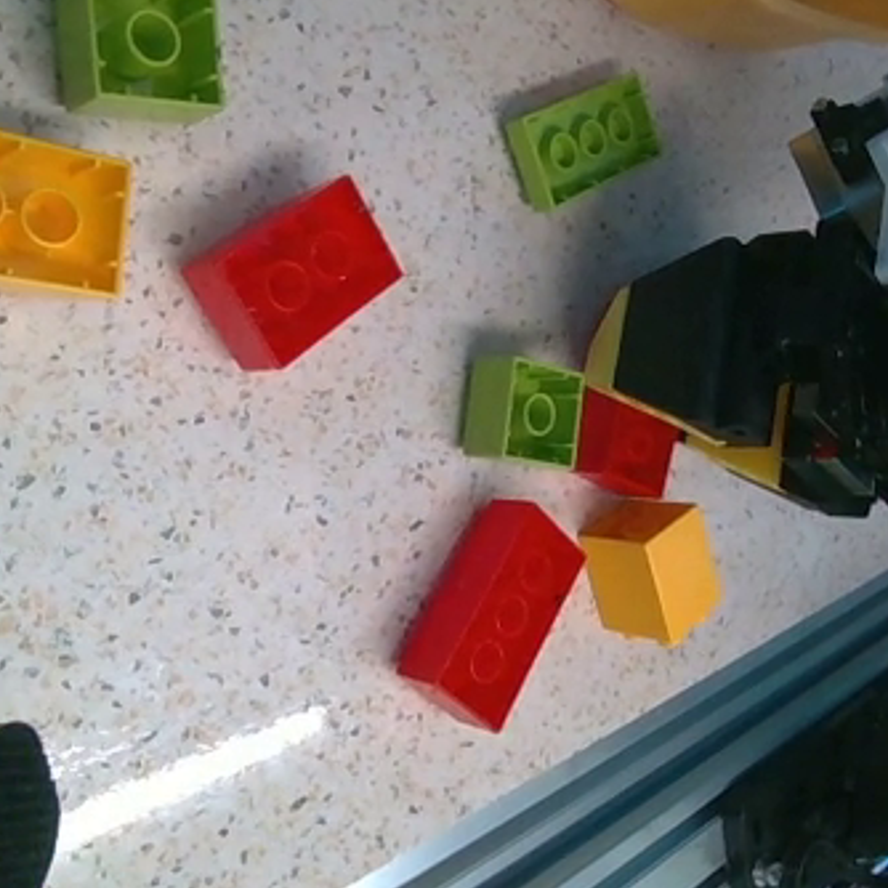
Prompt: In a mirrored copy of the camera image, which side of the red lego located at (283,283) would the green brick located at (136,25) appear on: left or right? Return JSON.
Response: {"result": "right"}

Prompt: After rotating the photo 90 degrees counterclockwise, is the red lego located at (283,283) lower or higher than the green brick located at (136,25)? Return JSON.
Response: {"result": "higher"}

